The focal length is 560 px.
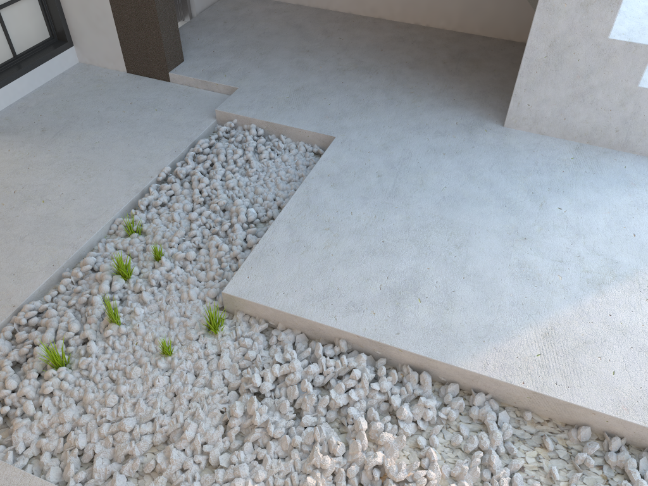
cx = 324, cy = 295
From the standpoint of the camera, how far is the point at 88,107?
124 inches

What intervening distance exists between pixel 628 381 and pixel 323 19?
10.5 feet

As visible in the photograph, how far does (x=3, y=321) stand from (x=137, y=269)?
51 cm

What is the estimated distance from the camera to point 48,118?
10.0 feet

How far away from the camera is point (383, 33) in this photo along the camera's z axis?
3.77 meters

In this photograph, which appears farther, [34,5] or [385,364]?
[34,5]

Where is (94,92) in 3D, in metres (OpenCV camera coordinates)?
(-1.35, -1.19, 3.28)

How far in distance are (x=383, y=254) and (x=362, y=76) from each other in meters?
1.57

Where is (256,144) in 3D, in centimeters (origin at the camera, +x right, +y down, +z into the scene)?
(-35, -79, 292)

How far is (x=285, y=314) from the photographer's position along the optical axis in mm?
2051

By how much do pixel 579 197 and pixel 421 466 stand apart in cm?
153

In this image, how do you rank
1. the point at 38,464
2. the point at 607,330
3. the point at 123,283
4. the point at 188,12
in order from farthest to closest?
the point at 188,12 > the point at 123,283 > the point at 607,330 > the point at 38,464

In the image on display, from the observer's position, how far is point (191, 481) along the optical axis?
66.5 inches

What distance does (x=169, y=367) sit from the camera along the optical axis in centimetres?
198

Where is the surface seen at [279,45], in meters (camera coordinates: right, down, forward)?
(-0.29, -1.62, 3.62)

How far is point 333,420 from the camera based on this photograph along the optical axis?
1.85m

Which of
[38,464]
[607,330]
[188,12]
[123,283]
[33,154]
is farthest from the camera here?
[188,12]

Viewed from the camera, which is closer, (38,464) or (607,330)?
(38,464)

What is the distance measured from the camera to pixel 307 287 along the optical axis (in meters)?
2.13

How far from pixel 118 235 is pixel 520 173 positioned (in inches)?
74.1

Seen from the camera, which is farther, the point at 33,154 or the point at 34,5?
the point at 34,5

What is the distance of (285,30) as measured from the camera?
379 centimetres

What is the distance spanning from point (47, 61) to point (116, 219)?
4.97 ft
